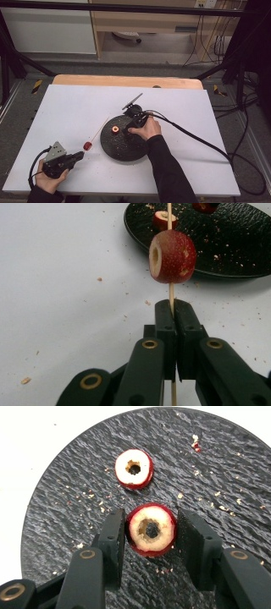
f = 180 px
What's the as-the-crow-flies distance from the spot at pixel [74, 293] to the spot at pixel [133, 318]? (Unit: cm)
6.1
What's the as-the-crow-flies distance from the spot at pixel [130, 344] to the spot at pixel [204, 318]? (Unit: cm)
7.0
What's the as-the-crow-flies distance from the spot at pixel [72, 374] to the spot at pixel [151, 335]? (Unit: cm)
7.4
Tell me the distance from the viewpoint to the spot at pixel [130, 344]. (Unit: cm)
14.2
the depth at the spot at pixel [204, 318]? (Unit: cm)
15.9
Give me the depth of the spot at pixel [72, 374]. (Unit: cm)
12.8
is the spot at pixel [45, 256] more distant from the lens than the spot at pixel [133, 318]
yes
I'm trying to tell which is farther from the camera, the spot at pixel [151, 335] or the spot at pixel [74, 293].
spot at pixel [74, 293]
